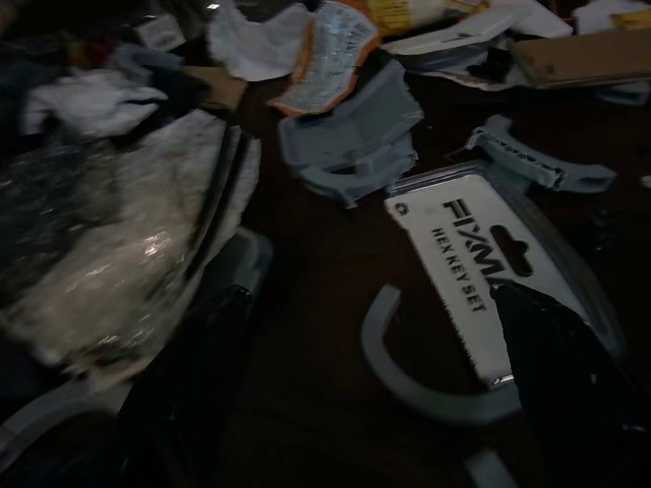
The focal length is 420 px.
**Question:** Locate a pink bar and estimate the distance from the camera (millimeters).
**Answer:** No pink bar in view, so I can't say.

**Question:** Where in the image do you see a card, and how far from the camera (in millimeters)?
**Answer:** (478,264), 175 mm

